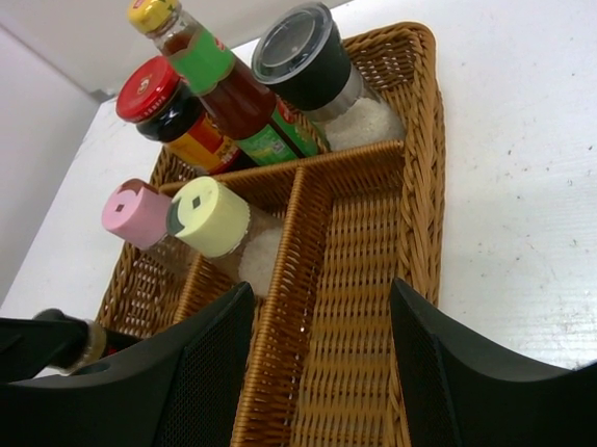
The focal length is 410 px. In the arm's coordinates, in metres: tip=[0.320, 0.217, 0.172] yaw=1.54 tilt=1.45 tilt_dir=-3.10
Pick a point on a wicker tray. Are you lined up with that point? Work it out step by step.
Wicker tray: pixel (319, 417)
Spot straight below the gripper: (440, 374)
Offset right in the picture ≈ -0.087 m
Offset up in the picture ≈ -0.019 m
Picture right, in the arm's axes = (cos(yaw), sin(yaw)) = (cos(1.54), sin(1.54)) = (0.031, 1.000)
Picture up, in the arm's axes = (-sin(yaw), cos(yaw)) = (-1.000, 0.031)
Move = offset right × picture right + offset up × picture up = -0.087 × (0.031, 1.000) + (-0.019) × (-1.000, 0.031) = (0.016, -0.088) m
Goal = tip + move = (0.320, 0.217) + (0.016, -0.088) = (0.336, 0.129) m
Distance to move = √(0.016² + (-0.088)²) = 0.089 m
Lined up (within 0.02 m)? 0.089 ≥ 0.02, so no
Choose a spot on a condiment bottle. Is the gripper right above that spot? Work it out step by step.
Condiment bottle: pixel (245, 110)
Spot straight below the gripper: (440, 374)
Offset right in the picture ≈ -0.087 m
Offset up in the picture ≈ 0.178 m
Picture right, in the arm's axes = (cos(yaw), sin(yaw)) = (cos(1.54), sin(1.54)) = (0.031, 1.000)
Picture up, in the arm's axes = (-sin(yaw), cos(yaw)) = (-1.000, 0.031)
Move = offset right × picture right + offset up × picture up = -0.087 × (0.031, 1.000) + 0.178 × (-1.000, 0.031) = (-0.181, -0.081) m
Goal = tip + move = (0.320, 0.217) + (-0.181, -0.081) = (0.139, 0.136) m
Distance to move = √((-0.181)² + (-0.081)²) = 0.198 m
Lined up (within 0.02 m)? 0.198 ≥ 0.02, so no
